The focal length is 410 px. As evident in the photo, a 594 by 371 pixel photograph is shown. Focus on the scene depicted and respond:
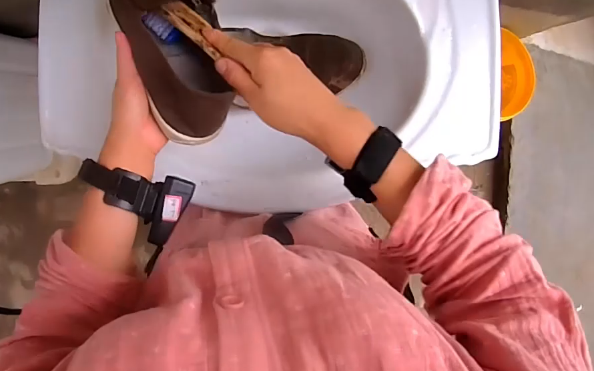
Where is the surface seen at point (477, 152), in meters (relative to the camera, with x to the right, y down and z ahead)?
(0.235, -0.046, 0.496)

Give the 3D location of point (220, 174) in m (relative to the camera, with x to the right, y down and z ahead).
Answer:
(-0.095, -0.014, 0.505)

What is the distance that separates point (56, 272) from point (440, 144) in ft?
1.48

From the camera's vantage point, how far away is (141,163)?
37.1 cm

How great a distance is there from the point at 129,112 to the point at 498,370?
365 mm

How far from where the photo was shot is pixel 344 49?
56.0 cm

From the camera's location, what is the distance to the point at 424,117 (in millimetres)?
490

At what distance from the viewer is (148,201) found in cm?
37.2

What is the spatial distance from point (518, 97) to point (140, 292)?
1.14 meters

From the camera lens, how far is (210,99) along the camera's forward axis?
1.167 ft

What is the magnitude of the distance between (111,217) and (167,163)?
0.628 ft

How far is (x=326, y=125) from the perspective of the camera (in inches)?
13.10

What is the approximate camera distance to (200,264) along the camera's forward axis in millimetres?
290

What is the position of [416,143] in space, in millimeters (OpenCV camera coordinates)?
(148, -53, 493)

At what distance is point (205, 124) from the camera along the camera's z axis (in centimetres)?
37.1

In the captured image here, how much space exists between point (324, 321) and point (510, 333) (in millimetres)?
136

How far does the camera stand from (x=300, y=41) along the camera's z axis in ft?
1.92
